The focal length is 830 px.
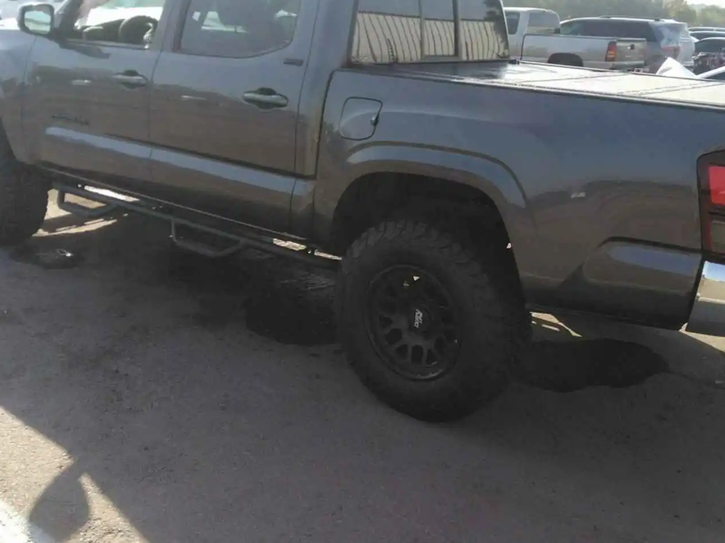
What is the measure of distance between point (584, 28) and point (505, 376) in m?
15.8

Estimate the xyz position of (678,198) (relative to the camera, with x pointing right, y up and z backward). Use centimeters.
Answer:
(116, 27, -298)

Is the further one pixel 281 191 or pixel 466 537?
pixel 281 191

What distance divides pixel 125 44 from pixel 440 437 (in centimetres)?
287

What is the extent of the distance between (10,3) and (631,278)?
2125 centimetres

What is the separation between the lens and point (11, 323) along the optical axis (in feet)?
15.5

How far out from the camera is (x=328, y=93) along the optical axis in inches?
152

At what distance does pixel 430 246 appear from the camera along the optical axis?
11.8ft

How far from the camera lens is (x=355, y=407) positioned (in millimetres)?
3973

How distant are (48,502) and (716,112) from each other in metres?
2.87

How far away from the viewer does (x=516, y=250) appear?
11.1 feet

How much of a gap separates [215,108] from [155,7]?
940mm

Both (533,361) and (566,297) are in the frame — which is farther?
(533,361)

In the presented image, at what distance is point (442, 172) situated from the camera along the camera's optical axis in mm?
3495

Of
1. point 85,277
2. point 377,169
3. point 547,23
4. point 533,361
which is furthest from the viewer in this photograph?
point 547,23

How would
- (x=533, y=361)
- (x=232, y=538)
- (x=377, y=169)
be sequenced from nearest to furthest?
(x=232, y=538), (x=377, y=169), (x=533, y=361)

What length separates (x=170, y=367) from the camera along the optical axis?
14.1 feet

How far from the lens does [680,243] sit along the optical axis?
9.98 ft

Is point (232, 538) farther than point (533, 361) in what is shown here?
No

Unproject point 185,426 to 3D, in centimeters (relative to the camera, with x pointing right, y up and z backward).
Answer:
(-78, -69, -375)

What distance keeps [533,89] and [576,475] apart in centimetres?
162

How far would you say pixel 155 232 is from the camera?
651 cm

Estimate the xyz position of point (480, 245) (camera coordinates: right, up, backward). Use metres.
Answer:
(0.52, 0.12, -3.63)
